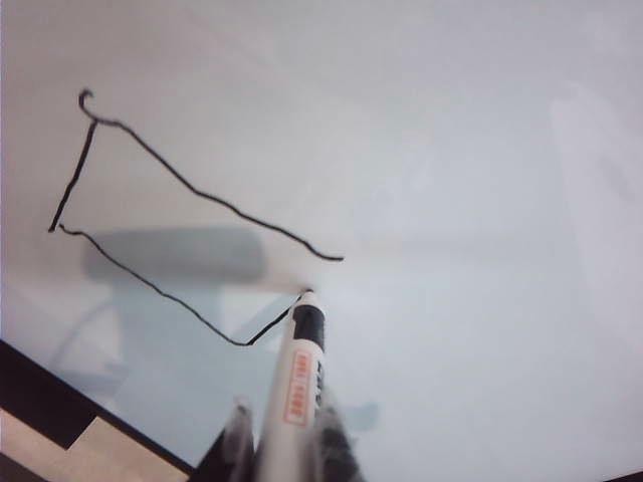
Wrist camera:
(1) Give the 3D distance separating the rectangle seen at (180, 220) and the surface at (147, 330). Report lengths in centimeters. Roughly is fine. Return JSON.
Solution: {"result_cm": 9}
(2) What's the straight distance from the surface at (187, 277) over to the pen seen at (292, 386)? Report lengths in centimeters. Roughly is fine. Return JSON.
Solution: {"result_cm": 13}
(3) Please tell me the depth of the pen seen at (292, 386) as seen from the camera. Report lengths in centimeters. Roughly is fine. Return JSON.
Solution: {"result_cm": 11}
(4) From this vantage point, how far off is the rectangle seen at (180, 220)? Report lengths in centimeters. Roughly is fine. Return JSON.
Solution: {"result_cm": 20}
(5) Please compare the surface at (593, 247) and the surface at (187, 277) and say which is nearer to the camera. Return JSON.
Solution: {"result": "surface at (593, 247)"}
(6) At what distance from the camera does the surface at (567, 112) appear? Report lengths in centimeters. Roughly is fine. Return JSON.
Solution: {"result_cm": 13}
